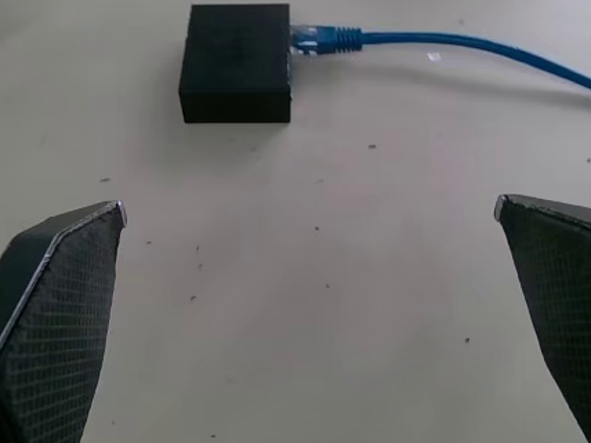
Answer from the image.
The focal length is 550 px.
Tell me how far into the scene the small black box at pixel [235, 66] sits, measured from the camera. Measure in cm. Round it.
Depth: 21 centimeters.
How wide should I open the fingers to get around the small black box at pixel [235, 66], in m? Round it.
I'd say 0.04 meters.
